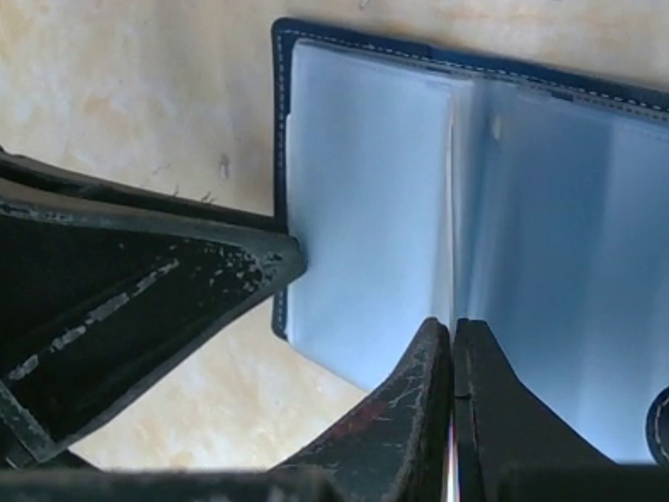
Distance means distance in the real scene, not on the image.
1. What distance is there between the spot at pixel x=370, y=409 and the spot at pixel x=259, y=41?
It's about 16.3 cm.
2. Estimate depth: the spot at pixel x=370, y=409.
It's roughly 9.8 cm from the lens.
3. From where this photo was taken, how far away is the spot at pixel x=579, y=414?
It's 17.0 cm away.
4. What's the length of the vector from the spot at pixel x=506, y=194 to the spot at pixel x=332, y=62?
6.1 cm
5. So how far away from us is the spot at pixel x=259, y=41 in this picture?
23.4 cm, roughly.
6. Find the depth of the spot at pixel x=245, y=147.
Around 25.0 cm.
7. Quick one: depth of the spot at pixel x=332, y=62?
I'd say 19.9 cm.
